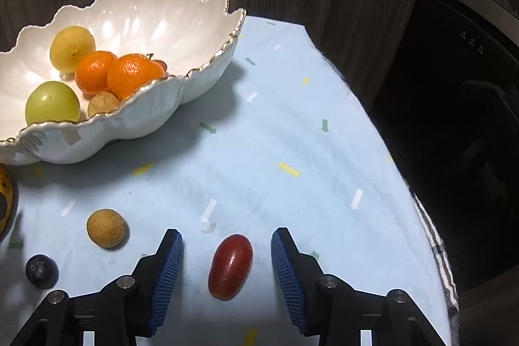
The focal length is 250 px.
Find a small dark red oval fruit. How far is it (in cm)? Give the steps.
Position in the image: (233, 256)
Edges: (212, 260), (248, 273)
Apparent span = sqrt((248 - 212)^2 + (273 - 260)^2) = 38 px
Physical span: about 1.8 cm
Depth = focal length * physical span / apparent span = 250 * 1.8 / 38 = 11.8 cm
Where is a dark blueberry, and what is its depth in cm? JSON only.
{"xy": [41, 271], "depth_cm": 10.3}
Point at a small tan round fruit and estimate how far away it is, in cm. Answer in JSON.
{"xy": [106, 225], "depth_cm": 11.8}
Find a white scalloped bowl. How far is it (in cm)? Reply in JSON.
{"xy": [188, 32], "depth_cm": 23.7}
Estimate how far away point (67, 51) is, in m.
0.187
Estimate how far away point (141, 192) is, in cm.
14.8
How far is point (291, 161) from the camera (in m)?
0.163
